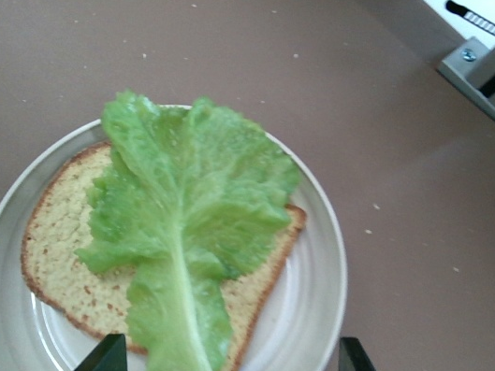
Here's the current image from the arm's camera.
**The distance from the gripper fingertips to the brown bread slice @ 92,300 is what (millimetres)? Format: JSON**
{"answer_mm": 85}

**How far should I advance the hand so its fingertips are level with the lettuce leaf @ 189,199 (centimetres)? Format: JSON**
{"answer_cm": 3}

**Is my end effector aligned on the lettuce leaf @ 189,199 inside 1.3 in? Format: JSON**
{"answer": false}

